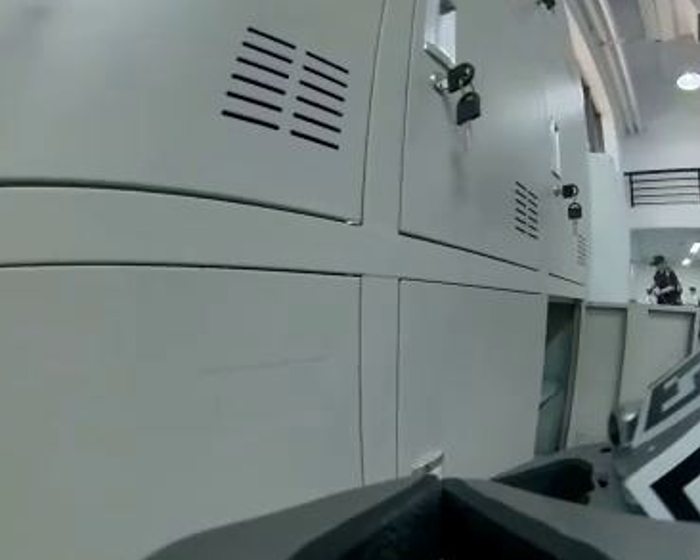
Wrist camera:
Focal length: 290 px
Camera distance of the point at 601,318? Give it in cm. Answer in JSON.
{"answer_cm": 44.7}
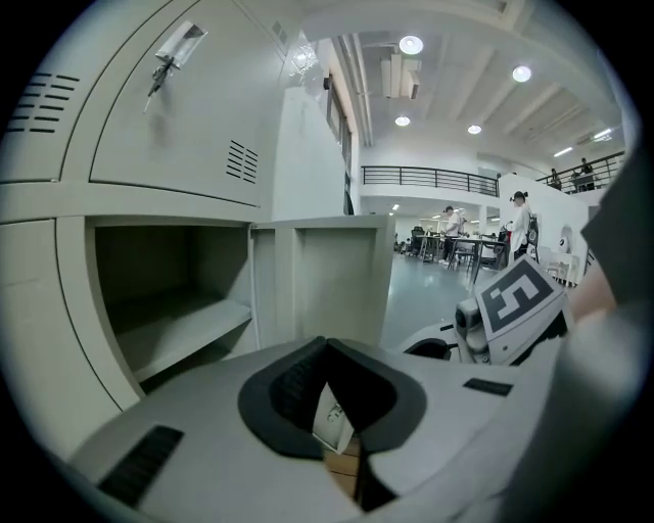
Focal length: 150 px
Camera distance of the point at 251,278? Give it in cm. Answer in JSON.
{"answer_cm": 28.2}
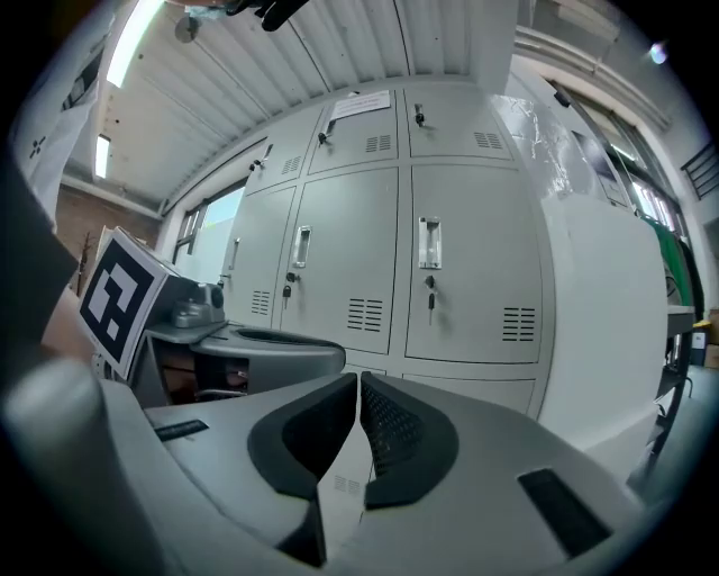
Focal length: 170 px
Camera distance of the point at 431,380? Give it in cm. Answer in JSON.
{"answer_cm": 26.5}
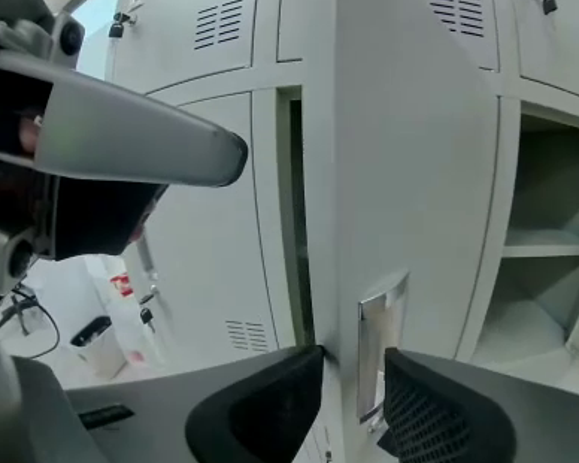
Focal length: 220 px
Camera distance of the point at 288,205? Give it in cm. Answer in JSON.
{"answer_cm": 28.9}
